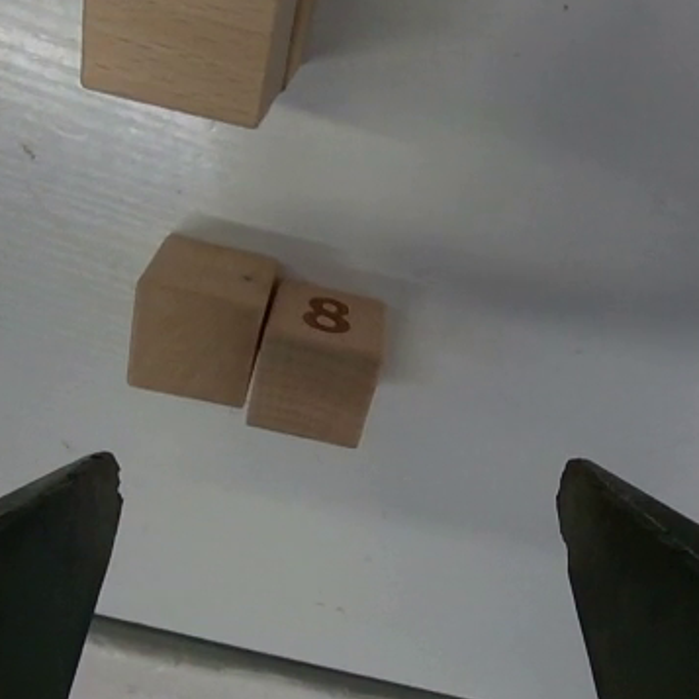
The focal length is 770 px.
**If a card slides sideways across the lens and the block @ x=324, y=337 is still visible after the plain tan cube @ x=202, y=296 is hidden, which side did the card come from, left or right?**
left

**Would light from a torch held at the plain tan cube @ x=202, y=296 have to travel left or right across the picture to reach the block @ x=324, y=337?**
right

